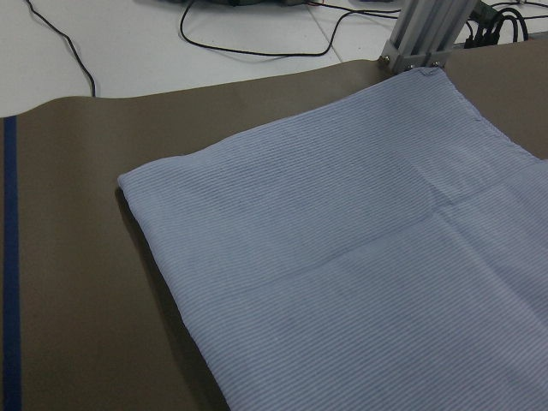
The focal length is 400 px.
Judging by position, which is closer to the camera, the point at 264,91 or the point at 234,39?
the point at 264,91

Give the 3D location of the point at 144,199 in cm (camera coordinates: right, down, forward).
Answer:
(-9.7, -0.7, 29.6)

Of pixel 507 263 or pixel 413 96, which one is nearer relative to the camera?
pixel 507 263

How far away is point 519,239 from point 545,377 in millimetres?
107

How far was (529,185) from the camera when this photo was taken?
35.1cm

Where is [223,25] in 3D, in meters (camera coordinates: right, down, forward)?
(-0.079, -0.282, 0.614)

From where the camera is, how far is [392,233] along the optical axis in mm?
318

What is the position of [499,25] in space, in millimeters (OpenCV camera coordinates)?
(330, -267, 580)

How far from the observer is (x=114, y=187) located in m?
0.315

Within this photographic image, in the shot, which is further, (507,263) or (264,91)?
(264,91)

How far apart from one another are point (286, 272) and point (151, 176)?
0.126 meters

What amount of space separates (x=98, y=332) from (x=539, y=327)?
30.7 cm

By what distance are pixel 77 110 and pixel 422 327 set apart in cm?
33.2

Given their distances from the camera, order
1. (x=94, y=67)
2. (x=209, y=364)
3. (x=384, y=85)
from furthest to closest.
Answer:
(x=94, y=67) > (x=384, y=85) > (x=209, y=364)

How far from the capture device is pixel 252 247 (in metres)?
0.299

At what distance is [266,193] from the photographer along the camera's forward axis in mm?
328

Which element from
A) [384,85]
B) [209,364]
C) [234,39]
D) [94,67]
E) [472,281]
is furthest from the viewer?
[234,39]

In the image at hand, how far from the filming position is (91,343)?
25.1cm

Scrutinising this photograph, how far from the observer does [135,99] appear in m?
0.368

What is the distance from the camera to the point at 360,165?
35.5cm

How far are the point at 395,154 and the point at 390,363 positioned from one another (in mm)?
185

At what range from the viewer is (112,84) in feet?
1.711

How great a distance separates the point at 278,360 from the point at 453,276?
149mm
